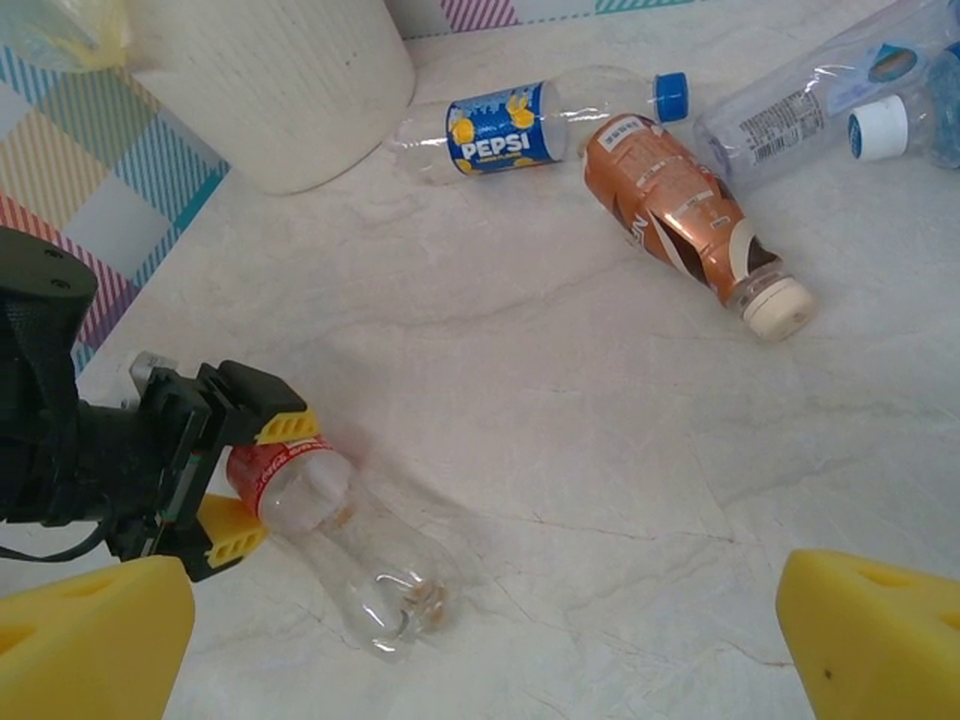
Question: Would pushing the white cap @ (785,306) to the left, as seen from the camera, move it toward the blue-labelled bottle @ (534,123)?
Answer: Yes.

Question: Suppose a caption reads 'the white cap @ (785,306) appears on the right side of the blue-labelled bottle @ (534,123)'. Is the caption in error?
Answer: No.

